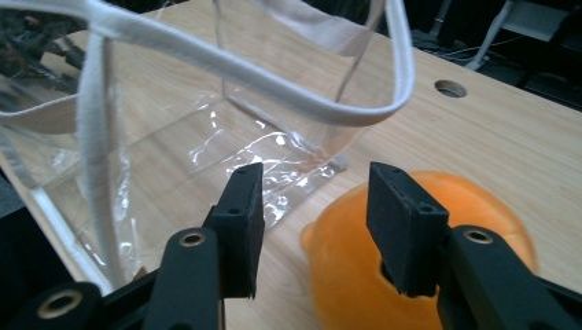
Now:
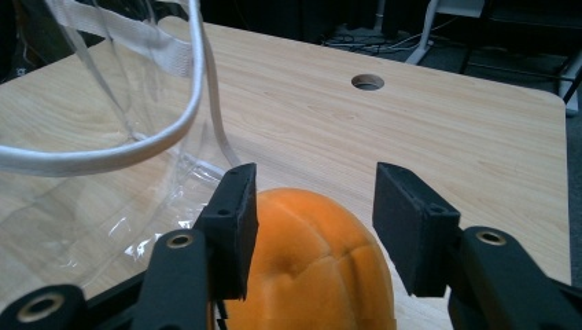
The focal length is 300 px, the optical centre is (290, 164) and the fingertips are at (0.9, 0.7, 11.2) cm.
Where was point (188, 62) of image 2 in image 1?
[351, 42]
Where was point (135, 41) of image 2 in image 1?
[280, 11]
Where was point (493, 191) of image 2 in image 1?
[573, 217]
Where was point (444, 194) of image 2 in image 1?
[524, 210]
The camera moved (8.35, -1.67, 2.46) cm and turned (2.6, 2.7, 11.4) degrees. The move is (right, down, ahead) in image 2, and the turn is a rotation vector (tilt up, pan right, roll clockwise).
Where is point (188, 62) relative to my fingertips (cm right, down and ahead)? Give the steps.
Same point in image 1: (351, 42)
Lens distortion: small
Without the rotation = (351, 42) rotated by (-2.6, -2.7, -11.4) degrees = (312, 50)
Shift in x = 312 − 188 = 124 px
Pixels from centre = 312 − 290 = 22 px
Depth = (focal length × move right − pixels from centre × move ahead) / shift = (300 × 8.35 − 22 × 2.46) / 124 = (2505 − 54.12) / 124 = 2450.88 / 124 = 19.8 cm
Right of the camera = (x − centre x) × depth / focal length = (188 − 290) × 19.8 / 300 = -6.7 cm
Down from the camera = (y − centre y) × depth / focal length = (62 − 164) × 19.8 / 300 = -6.7 cm
Offset = (right, down, depth) − fingertips = (-6.7, -6.7, 19.8) − (0.9, 0.7, 11.2) = (-7.6, -7.4, 8.6) cm
Between the fingers? no
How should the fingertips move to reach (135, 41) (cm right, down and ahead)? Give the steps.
Same point in image 1: (280, 11)
Lens distortion: small
Without the rotation = (280, 11) rotated by (-2.6, -2.7, -11.4) degrees = (238, 33)
Shift in x = 238 − 135 = 103 px
Pixels from centre = 238 − 290 = -52 px
Depth = (focal length × move right − pixels from centre × move ahead) / shift = (300 × 8.35 − (-52) × 2.46) / 103 = (2505 − (-127.92)) / 103 = 2632.92 / 103 = 25.6 cm
Right of the camera ≈ -13.5 cm
Down from the camera ≈ -10.6 cm
Offset = (right, down, depth) − fingertips = (-13.5, -10.6, 25.6) − (0.9, 0.7, 11.2) = (-14.4, -11.3, 14.4) cm
Between the fingers? no
